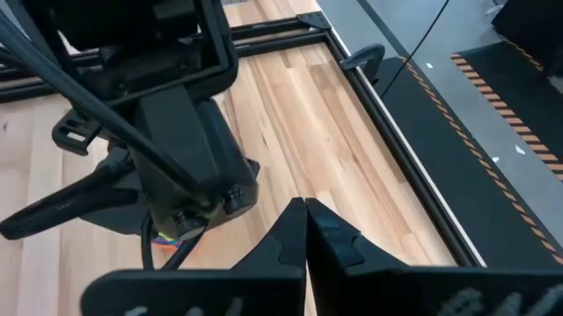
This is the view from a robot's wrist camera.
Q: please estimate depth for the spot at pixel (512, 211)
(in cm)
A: 136.2 cm
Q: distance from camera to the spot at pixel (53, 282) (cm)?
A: 36.9 cm
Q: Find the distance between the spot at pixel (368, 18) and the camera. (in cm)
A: 205.8 cm
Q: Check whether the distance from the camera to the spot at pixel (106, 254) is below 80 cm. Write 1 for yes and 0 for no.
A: 1
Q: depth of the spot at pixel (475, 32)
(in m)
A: 2.015 m
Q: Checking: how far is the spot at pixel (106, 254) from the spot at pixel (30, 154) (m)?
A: 0.222 m
